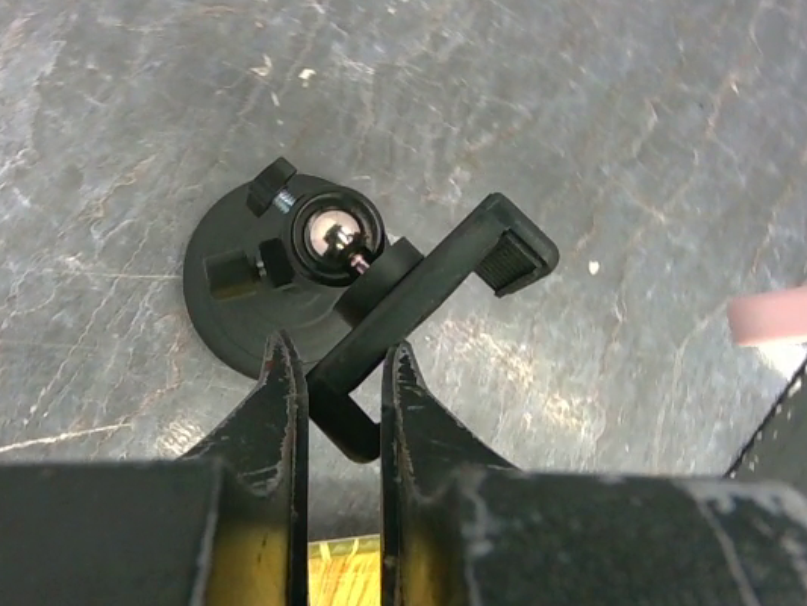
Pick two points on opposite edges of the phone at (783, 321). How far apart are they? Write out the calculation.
Physical size ≈ 1.3 cm
Edge pixels: (779, 289), (787, 343)
Size in the image = √((787 − 779)² + (343 − 289)²) = 55 px
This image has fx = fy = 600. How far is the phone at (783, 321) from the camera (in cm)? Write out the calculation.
Distance = focal length × physical size ÷ size in the image = 600 × 1.3 ÷ 55 = 14.2 cm
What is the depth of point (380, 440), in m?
0.085
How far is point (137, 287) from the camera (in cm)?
31.1
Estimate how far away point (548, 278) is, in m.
0.352
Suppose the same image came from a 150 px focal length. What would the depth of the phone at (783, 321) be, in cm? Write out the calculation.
Distance = focal length × physical size ÷ size in the image = 150 × 1.3 ÷ 55 = 3.5 cm
